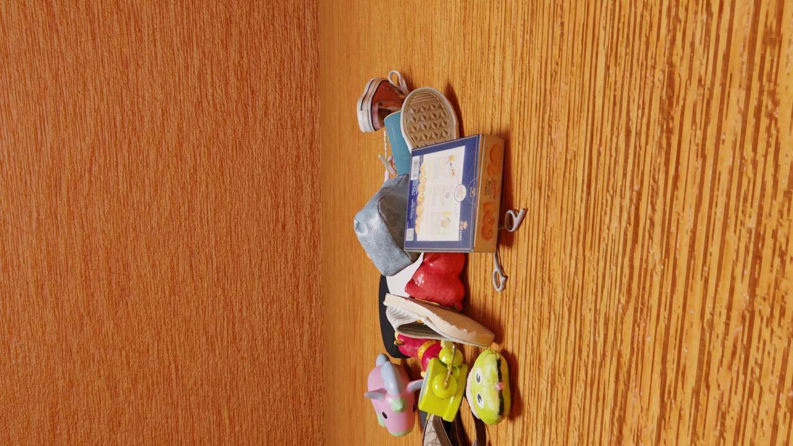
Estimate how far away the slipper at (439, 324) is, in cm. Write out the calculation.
Opposite edges: (386, 311), (494, 338)
Actual span across the view ≈ 16.3 cm
Span in pixels = √((494 - 386)² + (338 - 311)²) = 111 px
Focal length ≈ 570 px
Depth = focal length · actual span / span in pixels = 570 · 16.3 / 111 = 83.7 cm
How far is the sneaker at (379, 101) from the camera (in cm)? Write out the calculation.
Opposite edges: (395, 70), (363, 132)
Actual span across the view ≈ 13.7 cm
Span in pixels = √((395 - 363)² + (132 - 70)²) = 70 px
Depth = focal length · actual span / span in pixels = 570 · 13.7 / 70 = 111.6 cm
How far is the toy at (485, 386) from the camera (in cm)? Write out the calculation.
Opposite edges: (489, 348), (489, 425)
Actual span across the view ≈ 9.8 cm
Span in pixels = 425 - 348 = 77 px
Depth = focal length · actual span / span in pixels = 570 · 9.8 / 77 = 72.5 cm
